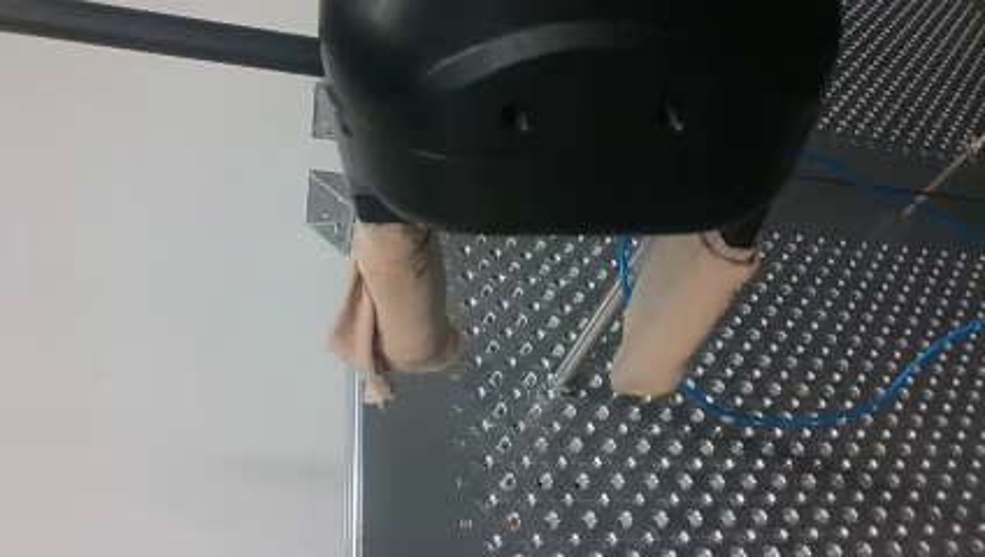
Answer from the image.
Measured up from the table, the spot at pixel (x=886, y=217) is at 0 mm.
